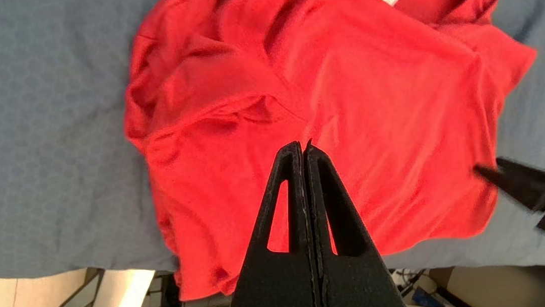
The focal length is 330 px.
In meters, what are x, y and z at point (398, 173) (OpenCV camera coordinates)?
(0.120, 0.019, 0.313)

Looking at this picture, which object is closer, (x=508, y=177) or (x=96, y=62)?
(x=96, y=62)

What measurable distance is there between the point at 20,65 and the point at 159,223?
0.131m

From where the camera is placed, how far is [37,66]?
0.590 feet

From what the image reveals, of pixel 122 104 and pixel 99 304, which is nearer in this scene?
pixel 122 104

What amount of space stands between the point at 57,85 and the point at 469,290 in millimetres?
1532

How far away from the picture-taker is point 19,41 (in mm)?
174

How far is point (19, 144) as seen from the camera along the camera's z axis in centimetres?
18.6

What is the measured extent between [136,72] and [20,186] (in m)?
0.097

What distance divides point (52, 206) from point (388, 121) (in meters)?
0.265

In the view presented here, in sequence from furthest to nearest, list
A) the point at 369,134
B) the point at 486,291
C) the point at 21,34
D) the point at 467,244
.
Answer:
the point at 486,291, the point at 467,244, the point at 369,134, the point at 21,34

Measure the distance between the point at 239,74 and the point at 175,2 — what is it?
5.8cm

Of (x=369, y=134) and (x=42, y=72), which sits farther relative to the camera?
(x=369, y=134)

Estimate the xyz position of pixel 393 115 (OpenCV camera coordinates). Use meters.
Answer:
(0.107, -0.034, 0.290)

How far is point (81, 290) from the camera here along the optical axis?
0.611 meters

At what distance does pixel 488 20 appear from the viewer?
31.2cm

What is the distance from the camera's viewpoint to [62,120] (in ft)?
0.634

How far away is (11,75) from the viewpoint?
175 mm

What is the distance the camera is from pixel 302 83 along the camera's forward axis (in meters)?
0.232

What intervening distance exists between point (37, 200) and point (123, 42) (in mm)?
112

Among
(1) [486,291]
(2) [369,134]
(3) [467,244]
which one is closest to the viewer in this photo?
(2) [369,134]

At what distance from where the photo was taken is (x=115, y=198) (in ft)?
0.743

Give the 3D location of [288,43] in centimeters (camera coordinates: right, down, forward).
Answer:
(1.1, -7.3, 22.1)
